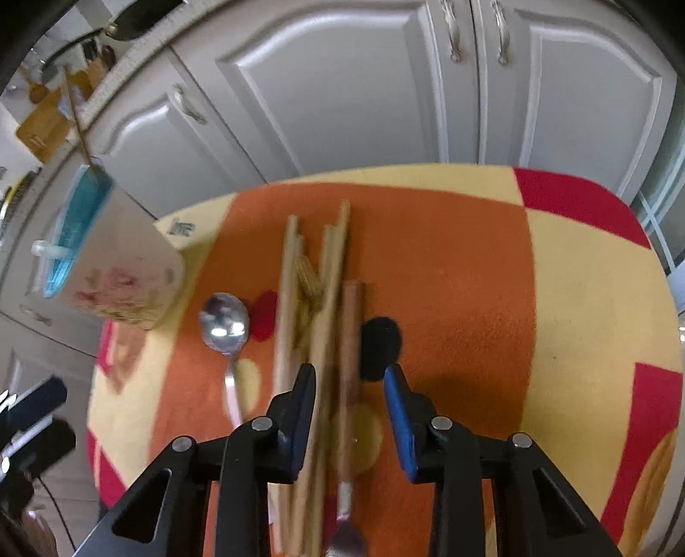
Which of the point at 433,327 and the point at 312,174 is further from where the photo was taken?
the point at 312,174

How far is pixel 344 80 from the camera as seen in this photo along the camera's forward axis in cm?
33.7

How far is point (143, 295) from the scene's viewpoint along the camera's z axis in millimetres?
184

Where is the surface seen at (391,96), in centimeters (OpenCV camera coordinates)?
(7.7, -29.2, 35.4)

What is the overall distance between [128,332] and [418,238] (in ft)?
1.01

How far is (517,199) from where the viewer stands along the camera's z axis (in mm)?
161

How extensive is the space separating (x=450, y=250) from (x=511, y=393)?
0.09 metres

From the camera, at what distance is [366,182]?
0.21m

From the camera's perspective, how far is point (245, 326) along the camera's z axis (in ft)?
0.57

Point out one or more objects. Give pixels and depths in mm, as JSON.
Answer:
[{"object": "wooden-handled fork", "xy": [350, 344], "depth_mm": 147}, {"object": "cup", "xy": [123, 278], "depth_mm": 161}, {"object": "chopsticks", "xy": [324, 300], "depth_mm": 161}]

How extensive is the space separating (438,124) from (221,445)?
0.49m

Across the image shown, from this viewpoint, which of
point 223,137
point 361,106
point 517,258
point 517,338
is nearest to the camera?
point 517,338

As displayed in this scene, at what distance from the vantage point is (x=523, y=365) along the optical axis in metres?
0.12

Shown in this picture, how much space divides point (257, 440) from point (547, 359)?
145 millimetres

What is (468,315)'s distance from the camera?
138 millimetres

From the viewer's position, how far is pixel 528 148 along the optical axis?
36.5cm

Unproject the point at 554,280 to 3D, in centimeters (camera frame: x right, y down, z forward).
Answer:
(13.0, -0.2, 12.8)

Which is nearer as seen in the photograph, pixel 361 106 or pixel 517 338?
pixel 517 338
